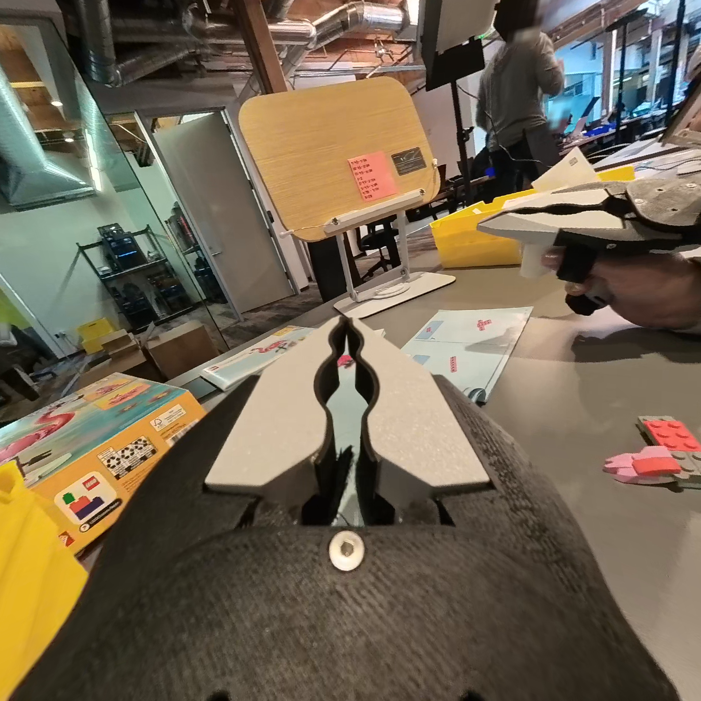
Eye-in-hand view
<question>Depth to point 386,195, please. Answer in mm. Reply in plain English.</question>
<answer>From the lens, point 386,195 is about 547 mm away.</answer>
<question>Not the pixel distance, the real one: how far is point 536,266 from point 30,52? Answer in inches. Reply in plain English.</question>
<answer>Going straight from point 536,266 to point 30,52 covers 172.5 in.</answer>
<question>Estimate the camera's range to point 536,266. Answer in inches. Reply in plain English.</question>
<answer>Measured from the camera, point 536,266 is 10.7 in away.</answer>
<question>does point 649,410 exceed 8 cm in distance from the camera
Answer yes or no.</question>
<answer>yes</answer>
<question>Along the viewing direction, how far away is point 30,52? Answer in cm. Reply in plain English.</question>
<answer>From where the picture was taken, point 30,52 is about 248.9 cm away.</answer>
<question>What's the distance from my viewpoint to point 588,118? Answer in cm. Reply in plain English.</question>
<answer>In camera coordinates, point 588,118 has a depth of 446.2 cm.</answer>
